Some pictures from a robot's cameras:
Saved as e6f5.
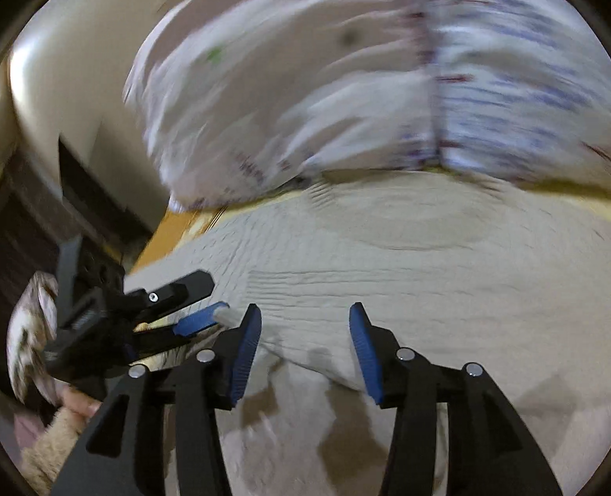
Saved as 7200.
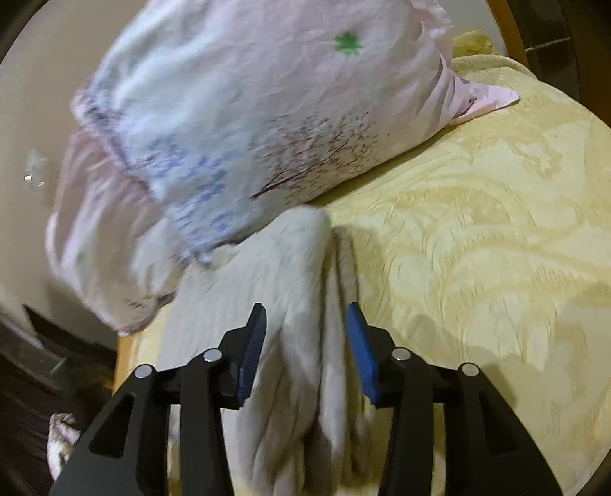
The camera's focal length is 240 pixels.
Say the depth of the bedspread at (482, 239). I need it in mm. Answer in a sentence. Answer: From the lens, the bedspread at (482, 239) is about 138 mm away.
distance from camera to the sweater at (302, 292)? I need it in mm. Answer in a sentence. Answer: The camera is separated from the sweater at (302, 292) by 152 mm.
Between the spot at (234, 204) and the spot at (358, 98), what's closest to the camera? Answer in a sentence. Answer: Between the spot at (234, 204) and the spot at (358, 98), the one more in the foreground is the spot at (358, 98).
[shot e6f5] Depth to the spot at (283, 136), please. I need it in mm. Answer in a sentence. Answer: The depth at the spot at (283, 136) is 248 mm.
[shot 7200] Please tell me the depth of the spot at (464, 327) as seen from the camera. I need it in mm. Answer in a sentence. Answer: The z-distance from the camera to the spot at (464, 327) is 121 mm.
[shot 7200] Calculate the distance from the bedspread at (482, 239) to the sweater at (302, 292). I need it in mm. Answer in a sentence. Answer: The distance of the bedspread at (482, 239) from the sweater at (302, 292) is about 134 mm.
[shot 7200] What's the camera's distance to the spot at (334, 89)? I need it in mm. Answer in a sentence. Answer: The estimated depth of the spot at (334, 89) from the camera is 167 mm.
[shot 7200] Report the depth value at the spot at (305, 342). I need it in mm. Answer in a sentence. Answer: Seen from the camera, the spot at (305, 342) lies at a depth of 131 mm.
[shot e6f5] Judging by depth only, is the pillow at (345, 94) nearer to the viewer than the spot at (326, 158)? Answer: Yes
